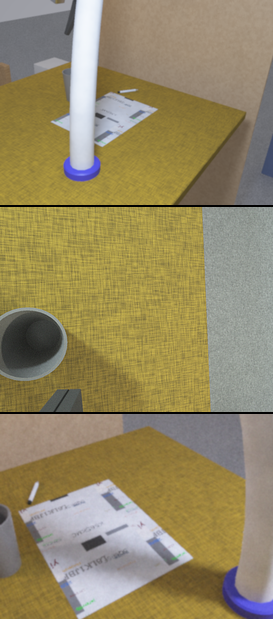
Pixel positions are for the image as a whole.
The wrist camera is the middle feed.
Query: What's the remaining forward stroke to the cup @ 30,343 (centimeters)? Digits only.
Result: 18.4
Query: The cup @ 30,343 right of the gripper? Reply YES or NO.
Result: NO
